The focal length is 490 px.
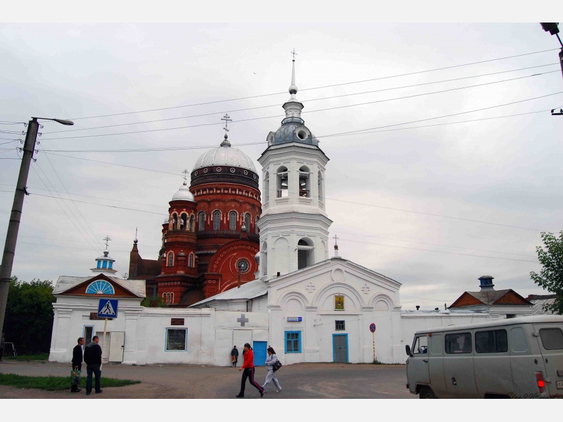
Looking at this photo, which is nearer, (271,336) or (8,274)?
(8,274)

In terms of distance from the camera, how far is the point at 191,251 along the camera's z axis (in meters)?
46.7

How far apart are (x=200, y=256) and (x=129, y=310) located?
22.6 meters

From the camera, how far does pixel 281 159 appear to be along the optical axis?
31.0m

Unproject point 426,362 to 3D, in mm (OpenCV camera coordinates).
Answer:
(3441, 3582, 11602)

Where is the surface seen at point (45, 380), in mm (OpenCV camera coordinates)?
(-7039, 5053, 14617)

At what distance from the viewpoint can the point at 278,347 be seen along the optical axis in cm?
2594

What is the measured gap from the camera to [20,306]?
35.8 meters

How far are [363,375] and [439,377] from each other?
9.37 meters

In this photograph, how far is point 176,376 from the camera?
61.7 ft

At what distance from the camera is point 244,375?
12.9 metres

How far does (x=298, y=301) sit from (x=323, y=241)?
5.13 meters

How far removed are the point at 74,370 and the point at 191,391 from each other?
3.26m

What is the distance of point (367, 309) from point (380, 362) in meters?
2.98

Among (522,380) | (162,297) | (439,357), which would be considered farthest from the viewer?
(162,297)

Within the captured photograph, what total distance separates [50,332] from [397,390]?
30.8 metres

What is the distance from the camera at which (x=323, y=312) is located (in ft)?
89.8

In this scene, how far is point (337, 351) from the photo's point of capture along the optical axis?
2703cm

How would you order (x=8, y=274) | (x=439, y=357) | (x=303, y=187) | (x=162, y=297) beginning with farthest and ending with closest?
(x=162, y=297)
(x=303, y=187)
(x=8, y=274)
(x=439, y=357)

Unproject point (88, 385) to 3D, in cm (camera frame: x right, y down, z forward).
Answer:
(-489, 442, 1243)

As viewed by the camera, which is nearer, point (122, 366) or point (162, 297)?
point (122, 366)

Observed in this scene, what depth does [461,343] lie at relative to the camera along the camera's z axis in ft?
35.1

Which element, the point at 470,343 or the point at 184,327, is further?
the point at 184,327
